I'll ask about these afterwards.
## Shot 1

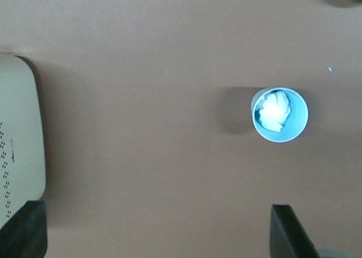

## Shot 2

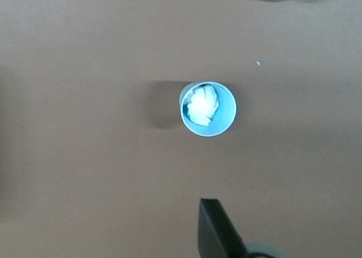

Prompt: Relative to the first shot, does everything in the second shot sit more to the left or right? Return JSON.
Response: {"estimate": "left"}

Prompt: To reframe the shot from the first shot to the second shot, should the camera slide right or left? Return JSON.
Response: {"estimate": "right"}

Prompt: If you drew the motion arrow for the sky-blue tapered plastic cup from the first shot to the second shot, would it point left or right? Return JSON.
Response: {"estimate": "left"}

